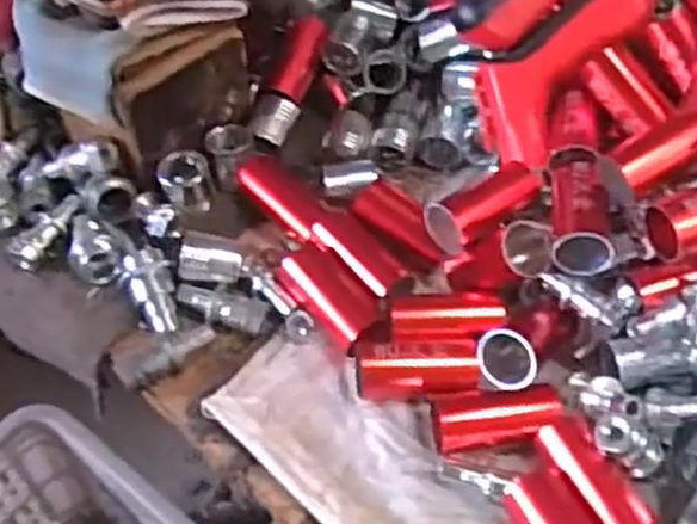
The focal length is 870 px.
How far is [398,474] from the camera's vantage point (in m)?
0.434

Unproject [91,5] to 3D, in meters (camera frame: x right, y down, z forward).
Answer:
(-0.139, -0.139, 0.463)

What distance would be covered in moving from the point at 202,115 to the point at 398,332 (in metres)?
0.182

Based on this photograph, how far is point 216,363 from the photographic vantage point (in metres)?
0.473

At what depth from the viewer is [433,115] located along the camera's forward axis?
570mm

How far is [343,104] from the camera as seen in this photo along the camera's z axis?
577 millimetres

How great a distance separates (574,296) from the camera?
449 mm

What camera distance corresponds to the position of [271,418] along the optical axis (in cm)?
44.8

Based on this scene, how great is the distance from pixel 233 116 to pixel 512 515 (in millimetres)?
289

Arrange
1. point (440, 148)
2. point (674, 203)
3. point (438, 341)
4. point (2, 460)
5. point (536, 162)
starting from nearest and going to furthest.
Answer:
point (674, 203) → point (438, 341) → point (536, 162) → point (440, 148) → point (2, 460)

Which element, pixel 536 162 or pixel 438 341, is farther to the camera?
pixel 536 162

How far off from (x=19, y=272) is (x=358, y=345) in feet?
0.679

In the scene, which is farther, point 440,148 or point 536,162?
point 440,148

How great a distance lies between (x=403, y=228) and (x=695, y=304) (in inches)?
6.42

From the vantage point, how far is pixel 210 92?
513 millimetres

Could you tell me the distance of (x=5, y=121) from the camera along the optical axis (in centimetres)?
55.2

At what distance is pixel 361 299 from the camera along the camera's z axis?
47.1 centimetres

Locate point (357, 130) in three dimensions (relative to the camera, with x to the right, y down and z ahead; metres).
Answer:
(0.006, -0.085, 0.554)

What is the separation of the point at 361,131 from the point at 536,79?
118 mm

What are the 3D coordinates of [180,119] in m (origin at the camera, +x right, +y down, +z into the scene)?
(-0.099, -0.084, 0.509)

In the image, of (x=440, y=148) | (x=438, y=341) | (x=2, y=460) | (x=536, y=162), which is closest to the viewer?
(x=438, y=341)

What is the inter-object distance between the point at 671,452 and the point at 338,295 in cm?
18.6

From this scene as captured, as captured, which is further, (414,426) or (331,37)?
(331,37)
